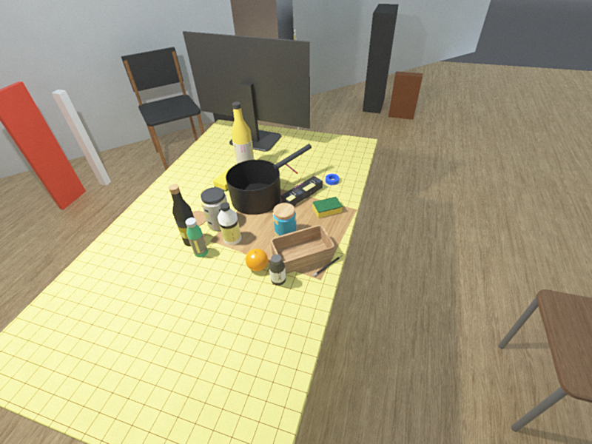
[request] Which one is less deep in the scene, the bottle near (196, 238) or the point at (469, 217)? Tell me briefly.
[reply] Should be the bottle near (196, 238).
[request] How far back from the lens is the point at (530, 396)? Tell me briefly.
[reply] 1.54 meters from the camera.
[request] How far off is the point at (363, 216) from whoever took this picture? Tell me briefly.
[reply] Roughly 2.45 meters from the viewpoint.
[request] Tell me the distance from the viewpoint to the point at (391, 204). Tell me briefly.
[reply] 2.54 meters or so.
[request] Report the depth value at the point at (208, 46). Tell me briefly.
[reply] Close to 1.42 meters.
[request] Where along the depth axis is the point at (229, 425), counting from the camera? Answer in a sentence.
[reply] I'd say 0.75 meters.
